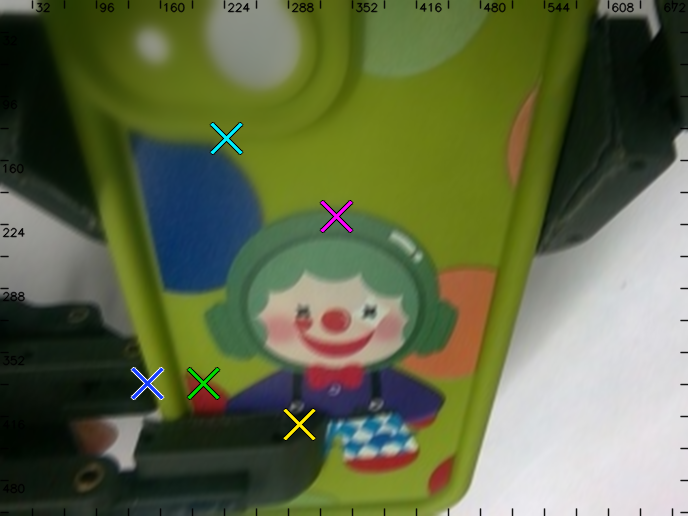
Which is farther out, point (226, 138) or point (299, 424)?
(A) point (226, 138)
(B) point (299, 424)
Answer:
(B)
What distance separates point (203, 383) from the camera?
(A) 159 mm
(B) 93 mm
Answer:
(B)
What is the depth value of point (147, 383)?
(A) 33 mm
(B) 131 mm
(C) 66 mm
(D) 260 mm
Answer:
(B)
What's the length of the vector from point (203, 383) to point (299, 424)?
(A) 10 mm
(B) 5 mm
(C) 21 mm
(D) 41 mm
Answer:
(C)
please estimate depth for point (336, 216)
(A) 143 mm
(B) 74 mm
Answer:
(B)
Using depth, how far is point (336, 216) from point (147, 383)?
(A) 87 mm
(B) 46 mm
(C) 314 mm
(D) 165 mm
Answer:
(A)
